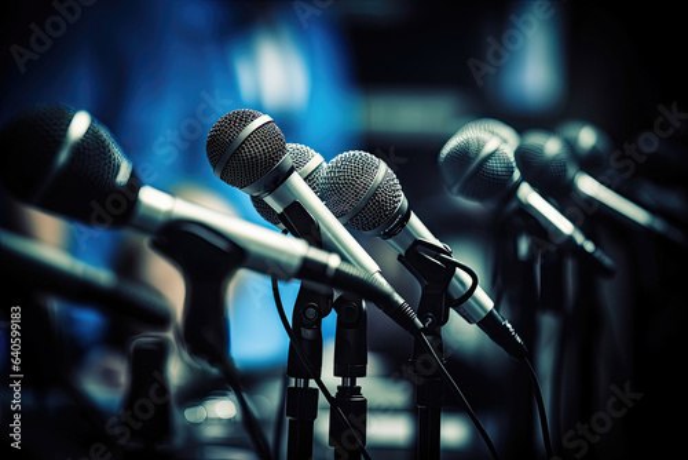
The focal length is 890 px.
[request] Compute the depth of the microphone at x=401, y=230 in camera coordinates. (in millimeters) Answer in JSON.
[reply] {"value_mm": 572}
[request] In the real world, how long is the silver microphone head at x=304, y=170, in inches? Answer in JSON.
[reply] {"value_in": 2}
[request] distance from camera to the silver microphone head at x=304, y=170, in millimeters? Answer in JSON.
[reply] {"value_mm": 574}
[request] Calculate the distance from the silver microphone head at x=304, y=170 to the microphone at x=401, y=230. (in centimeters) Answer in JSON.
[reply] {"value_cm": 7}
